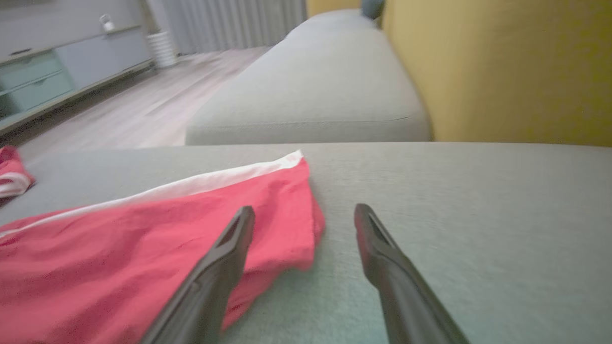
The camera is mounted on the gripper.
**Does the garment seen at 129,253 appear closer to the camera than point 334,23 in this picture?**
yes

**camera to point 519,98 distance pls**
about 37.6 cm

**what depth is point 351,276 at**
about 17.1 cm

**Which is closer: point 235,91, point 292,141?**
point 292,141

